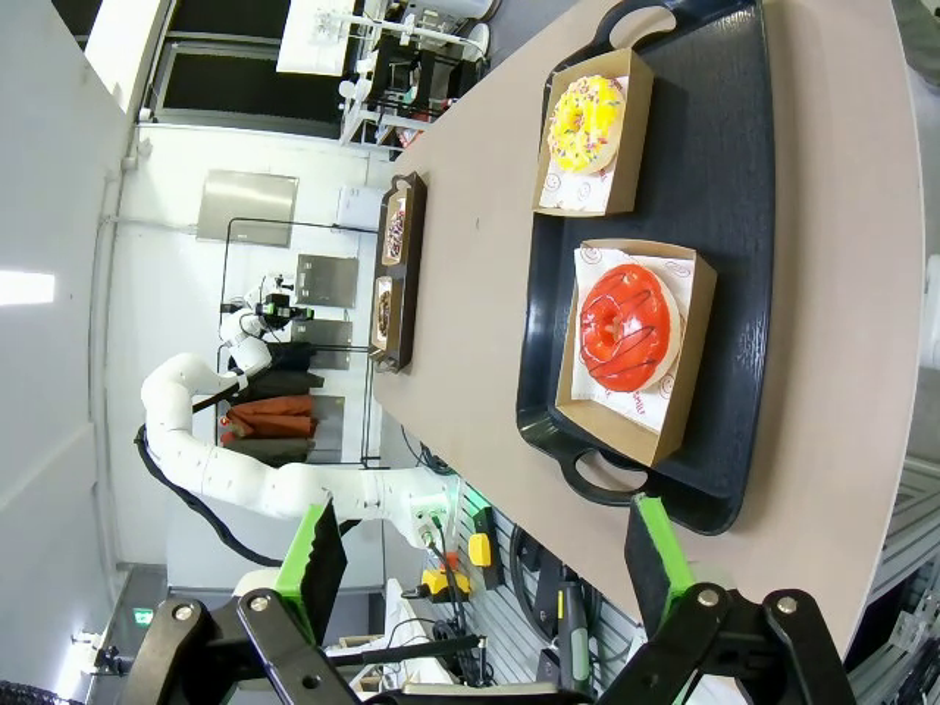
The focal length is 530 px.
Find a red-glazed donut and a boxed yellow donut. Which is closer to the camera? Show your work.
Red-glazed donut: pixel (632, 323), depth ≈ 36.0 cm
Boxed yellow donut: pixel (598, 99), depth ≈ 40.1 cm
Depths: 36.0 < 40.1
Closer: red-glazed donut
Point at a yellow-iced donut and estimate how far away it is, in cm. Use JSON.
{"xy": [585, 125], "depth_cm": 42.0}
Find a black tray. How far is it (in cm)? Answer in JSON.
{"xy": [707, 175], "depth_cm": 33.8}
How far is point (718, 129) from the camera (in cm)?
32.5
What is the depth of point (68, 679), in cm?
239.1
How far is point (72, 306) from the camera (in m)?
2.957
